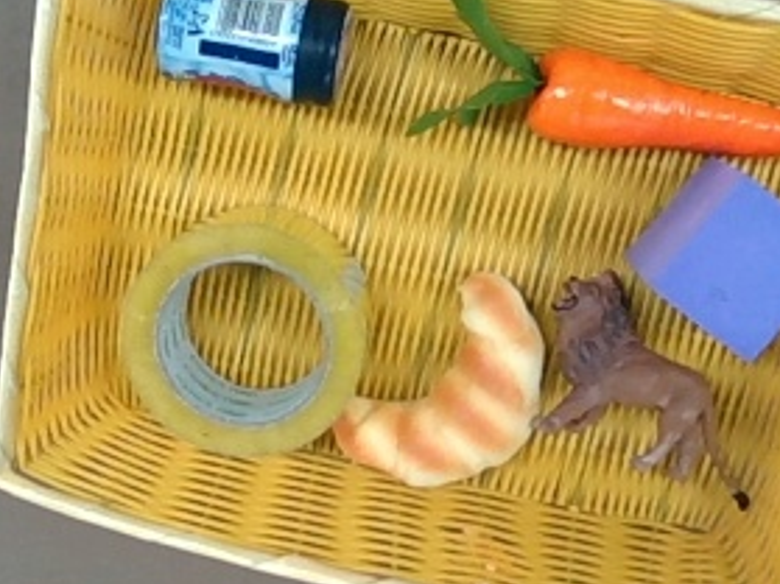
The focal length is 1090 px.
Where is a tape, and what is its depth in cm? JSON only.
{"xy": [211, 409], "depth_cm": 50.7}
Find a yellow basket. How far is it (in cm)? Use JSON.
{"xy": [563, 540], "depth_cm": 53.5}
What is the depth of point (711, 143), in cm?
48.2
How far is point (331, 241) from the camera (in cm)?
51.8
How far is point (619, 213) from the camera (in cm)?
51.3
